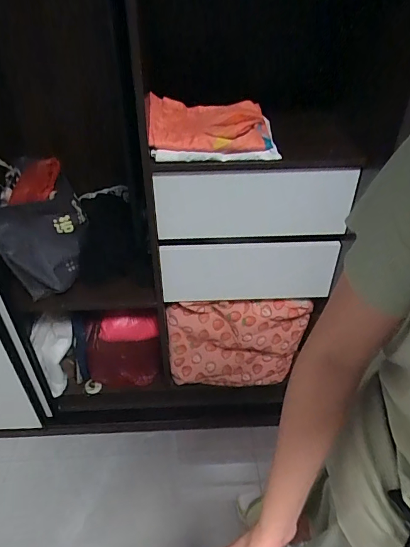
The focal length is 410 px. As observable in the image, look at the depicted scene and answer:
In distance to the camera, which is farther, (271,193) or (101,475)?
(101,475)

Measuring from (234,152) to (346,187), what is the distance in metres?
0.290

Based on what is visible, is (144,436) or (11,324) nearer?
(11,324)

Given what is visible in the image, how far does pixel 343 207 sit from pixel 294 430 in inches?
28.22

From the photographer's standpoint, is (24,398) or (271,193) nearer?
(271,193)

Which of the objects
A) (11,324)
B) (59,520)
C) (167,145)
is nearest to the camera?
(167,145)

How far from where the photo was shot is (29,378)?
1.300m

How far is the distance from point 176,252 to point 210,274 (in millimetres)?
120

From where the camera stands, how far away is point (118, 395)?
1.459m

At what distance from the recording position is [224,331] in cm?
131.5

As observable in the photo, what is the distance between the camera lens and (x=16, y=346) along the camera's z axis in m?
1.206

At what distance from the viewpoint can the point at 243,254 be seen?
3.561 feet

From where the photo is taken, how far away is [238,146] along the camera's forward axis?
0.887m

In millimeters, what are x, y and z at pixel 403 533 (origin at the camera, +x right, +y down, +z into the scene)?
(180, 236, 372)

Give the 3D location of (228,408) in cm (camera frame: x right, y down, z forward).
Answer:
(8.7, 50.0, 150.8)

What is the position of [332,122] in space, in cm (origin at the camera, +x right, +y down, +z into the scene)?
(29.7, -35.0, 94.9)

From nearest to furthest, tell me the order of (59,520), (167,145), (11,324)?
1. (167,145)
2. (11,324)
3. (59,520)

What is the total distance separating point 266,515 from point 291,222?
717 millimetres

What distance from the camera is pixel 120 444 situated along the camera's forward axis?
1.400 metres

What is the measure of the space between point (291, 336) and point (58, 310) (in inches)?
29.01

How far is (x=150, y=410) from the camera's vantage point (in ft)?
4.986

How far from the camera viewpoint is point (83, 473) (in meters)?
1.367

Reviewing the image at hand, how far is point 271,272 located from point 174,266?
0.887 ft
